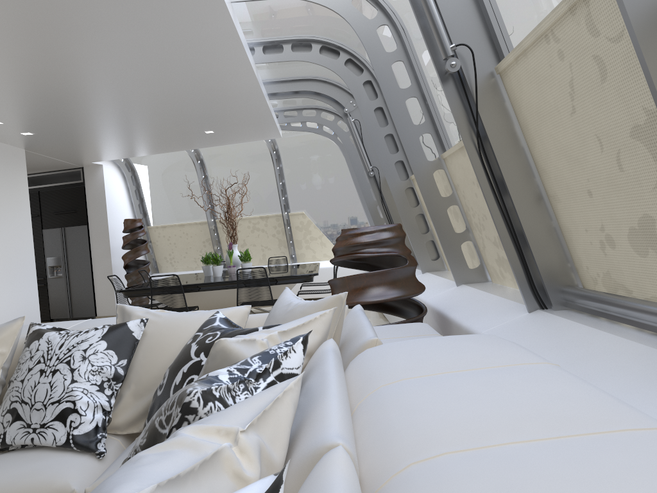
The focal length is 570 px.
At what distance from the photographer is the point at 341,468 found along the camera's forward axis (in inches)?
31.5

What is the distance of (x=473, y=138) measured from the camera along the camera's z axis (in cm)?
283

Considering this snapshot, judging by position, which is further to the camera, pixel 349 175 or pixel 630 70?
pixel 349 175

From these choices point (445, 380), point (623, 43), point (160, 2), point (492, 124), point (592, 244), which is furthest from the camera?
point (160, 2)

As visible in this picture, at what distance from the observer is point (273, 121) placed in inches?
321

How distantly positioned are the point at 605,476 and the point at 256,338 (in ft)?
3.37

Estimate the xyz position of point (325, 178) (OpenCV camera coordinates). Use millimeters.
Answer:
(-55, -1285, 10799)

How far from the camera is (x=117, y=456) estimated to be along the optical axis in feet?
7.07

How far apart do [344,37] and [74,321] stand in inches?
152

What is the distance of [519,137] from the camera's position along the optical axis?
274cm

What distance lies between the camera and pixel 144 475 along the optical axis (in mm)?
717

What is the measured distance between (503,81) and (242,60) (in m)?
3.25

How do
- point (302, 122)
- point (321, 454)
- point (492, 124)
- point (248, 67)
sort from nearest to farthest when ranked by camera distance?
point (321, 454) < point (492, 124) < point (248, 67) < point (302, 122)

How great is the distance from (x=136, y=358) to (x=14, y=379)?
1.51ft

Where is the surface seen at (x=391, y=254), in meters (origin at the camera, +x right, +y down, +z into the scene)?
(0.39, 0.05, 3.51)

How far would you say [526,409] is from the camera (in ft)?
3.26

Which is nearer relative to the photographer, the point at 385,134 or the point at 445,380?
the point at 445,380

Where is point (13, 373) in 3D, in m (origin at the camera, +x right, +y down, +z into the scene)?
(-1.26, 0.51, 2.28)

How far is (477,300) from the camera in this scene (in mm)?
3621

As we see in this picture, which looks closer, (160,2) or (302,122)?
(160,2)

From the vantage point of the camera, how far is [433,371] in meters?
1.35

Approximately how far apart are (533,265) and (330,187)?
26.7 ft

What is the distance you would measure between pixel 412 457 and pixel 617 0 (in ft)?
3.66
